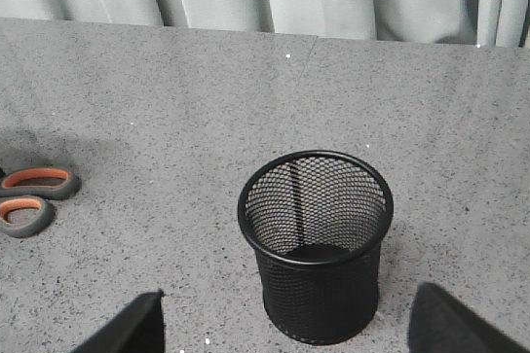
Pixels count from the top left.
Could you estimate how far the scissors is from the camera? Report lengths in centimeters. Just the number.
42.4
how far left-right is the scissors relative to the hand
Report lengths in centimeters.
23.1 left
